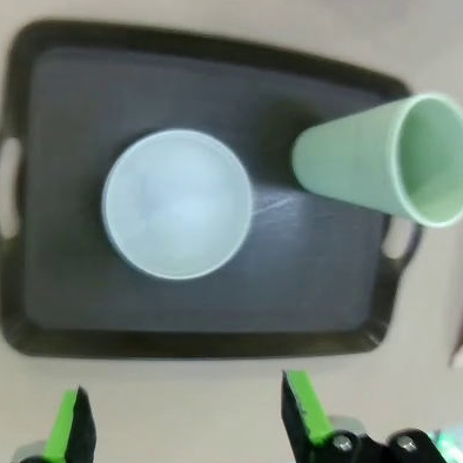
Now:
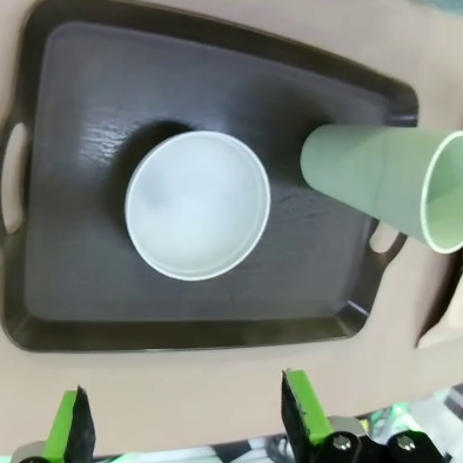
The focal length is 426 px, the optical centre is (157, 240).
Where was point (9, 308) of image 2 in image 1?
[6, 309]
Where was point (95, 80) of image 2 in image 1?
[81, 97]
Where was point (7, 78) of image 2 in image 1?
[1, 98]
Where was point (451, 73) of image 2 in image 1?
[455, 71]
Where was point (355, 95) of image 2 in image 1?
[347, 97]
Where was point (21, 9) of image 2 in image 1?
[7, 40]
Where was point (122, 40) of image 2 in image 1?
[103, 59]
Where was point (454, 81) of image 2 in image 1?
[459, 79]
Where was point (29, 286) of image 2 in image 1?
[28, 291]
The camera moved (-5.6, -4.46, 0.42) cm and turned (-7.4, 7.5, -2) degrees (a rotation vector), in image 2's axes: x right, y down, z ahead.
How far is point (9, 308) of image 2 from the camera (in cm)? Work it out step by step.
Same point in image 1: (6, 309)
Lens distortion: too large to triangulate
Estimated depth ≈ 34.7 cm
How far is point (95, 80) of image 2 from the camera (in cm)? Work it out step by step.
Same point in image 1: (81, 97)
Lens distortion: too large to triangulate
Estimated depth ≈ 31.5 cm
